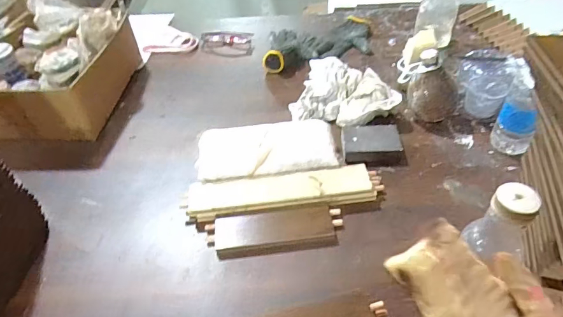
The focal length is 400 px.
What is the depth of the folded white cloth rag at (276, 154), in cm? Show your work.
Opposite edges: (197, 157), (334, 143)
Physical size ~ 23.8 cm
Apparent size = sqrt((334 - 197)**2 + (157 - 143)**2) = 138 px
Distance = focal length * physical size / apparent size = 400 * 23.8 / 138 = 69.0 cm
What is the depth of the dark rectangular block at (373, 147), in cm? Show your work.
Opposite edges: (341, 147), (402, 144)
Physical size ~ 10.8 cm
Apparent size = sqrt((402 - 341)**2 + (147 - 144)**2) = 61 px
Distance = focal length * physical size / apparent size = 400 * 10.8 / 61 = 70.8 cm
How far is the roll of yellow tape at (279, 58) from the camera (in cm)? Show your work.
Opposite edges: (273, 49), (273, 73)
Physical size ~ 5.5 cm
Apparent size = 73 - 49 = 24 px
Distance = focal length * physical size / apparent size = 400 * 5.5 / 24 = 91.7 cm
